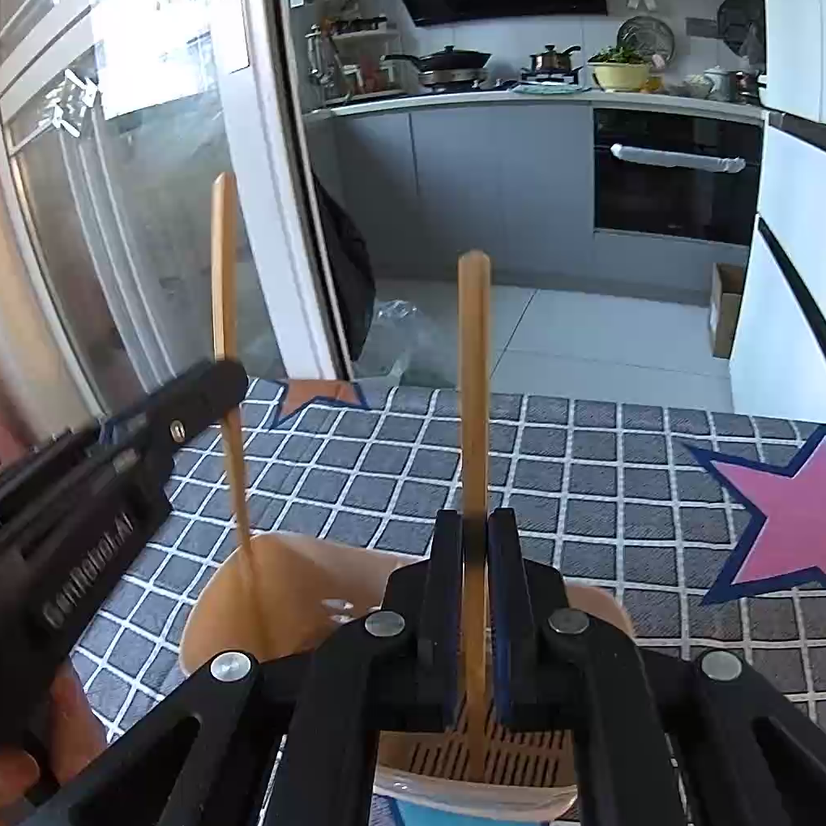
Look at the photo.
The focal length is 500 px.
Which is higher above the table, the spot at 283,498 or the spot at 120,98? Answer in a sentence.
Of the spot at 283,498 and the spot at 120,98, the spot at 120,98 is higher.

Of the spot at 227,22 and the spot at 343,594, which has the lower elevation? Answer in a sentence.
Of the spot at 227,22 and the spot at 343,594, the spot at 343,594 is lower.

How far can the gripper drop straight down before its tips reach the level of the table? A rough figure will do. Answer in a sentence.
To bring its tips level with the table, the hand must descend 17 centimetres.

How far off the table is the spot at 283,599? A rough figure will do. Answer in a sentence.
The spot at 283,599 is 11 centimetres above the table.

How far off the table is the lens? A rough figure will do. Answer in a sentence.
The camera is 28 centimetres above the table.

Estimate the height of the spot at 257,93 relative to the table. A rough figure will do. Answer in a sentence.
Measured up from the table, the spot at 257,93 is at 30 centimetres.

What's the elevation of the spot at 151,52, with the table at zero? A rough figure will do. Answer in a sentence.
Relative to the table, the height of the spot at 151,52 is 39 centimetres.

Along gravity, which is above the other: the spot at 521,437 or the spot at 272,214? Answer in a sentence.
Of the spot at 521,437 and the spot at 272,214, the spot at 272,214 is higher.

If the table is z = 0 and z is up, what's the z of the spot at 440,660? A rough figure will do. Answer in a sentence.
Measured up from the table, the spot at 440,660 is at 20 centimetres.

